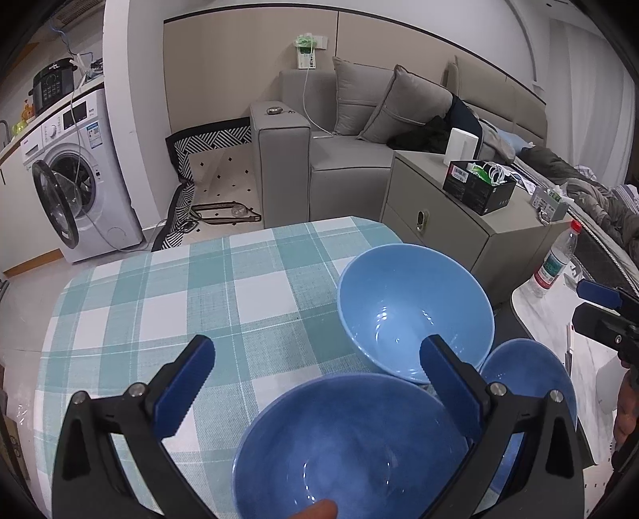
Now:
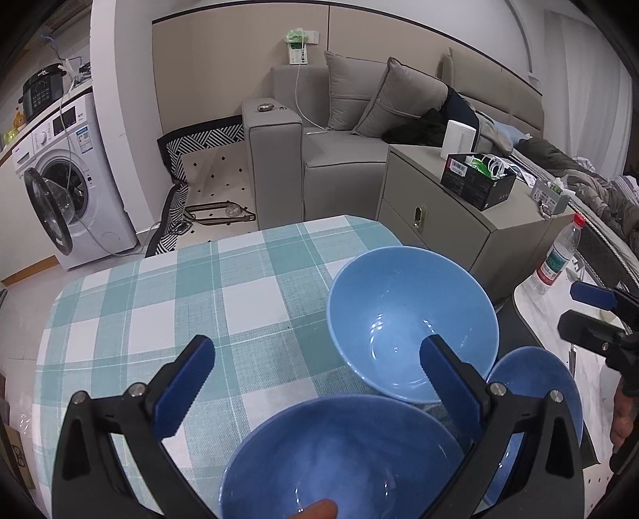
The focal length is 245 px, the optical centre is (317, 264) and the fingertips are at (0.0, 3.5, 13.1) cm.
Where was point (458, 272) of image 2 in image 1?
[459, 271]
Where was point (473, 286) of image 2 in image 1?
[473, 285]
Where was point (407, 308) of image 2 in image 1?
[408, 301]
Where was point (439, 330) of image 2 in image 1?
[439, 329]
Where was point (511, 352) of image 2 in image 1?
[506, 343]
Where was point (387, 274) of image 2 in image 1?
[391, 271]
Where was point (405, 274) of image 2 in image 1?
[407, 271]
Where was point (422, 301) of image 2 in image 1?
[423, 297]
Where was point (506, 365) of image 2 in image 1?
[501, 355]
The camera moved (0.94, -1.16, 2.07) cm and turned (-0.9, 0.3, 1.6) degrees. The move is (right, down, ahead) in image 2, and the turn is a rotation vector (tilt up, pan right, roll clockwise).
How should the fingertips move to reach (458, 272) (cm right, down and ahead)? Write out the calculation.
In image 1: (459, 271)
Lens distortion: too large to triangulate
Estimated depth ≈ 23.5 cm
Right of the camera ≈ 15.4 cm
Down from the camera ≈ 0.8 cm
Offset = (right, down, depth) - fingertips = (15.4, 0.8, 23.5) - (0.0, 3.5, 13.1) = (15.4, -2.7, 10.4) cm
Would the fingertips close on that exact spot? no
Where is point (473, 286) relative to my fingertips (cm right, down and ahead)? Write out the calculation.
In image 1: (473, 285)
Lens distortion: too large to triangulate
Estimated depth ≈ 22.0 cm
Right of the camera ≈ 16.5 cm
Down from the camera ≈ 2.3 cm
Offset = (right, down, depth) - fingertips = (16.5, 2.3, 22.0) - (0.0, 3.5, 13.1) = (16.5, -1.2, 8.9) cm
Would the fingertips close on that exact spot? no
